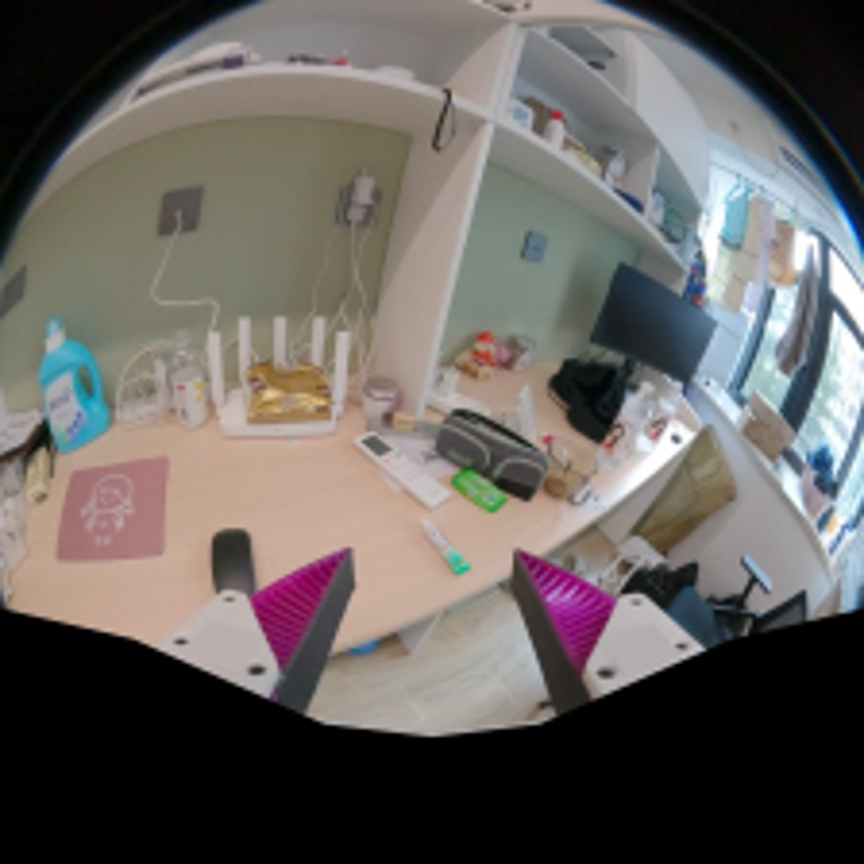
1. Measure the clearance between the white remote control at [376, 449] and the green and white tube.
about 3.6 centimeters
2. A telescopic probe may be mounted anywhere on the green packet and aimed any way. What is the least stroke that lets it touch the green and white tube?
about 9.9 centimeters
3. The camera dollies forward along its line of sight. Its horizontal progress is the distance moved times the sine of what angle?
about 56°
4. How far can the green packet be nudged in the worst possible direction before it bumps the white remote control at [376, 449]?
about 3.0 centimeters
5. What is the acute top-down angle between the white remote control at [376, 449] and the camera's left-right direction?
about 41°
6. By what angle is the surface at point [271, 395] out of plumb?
about 39°
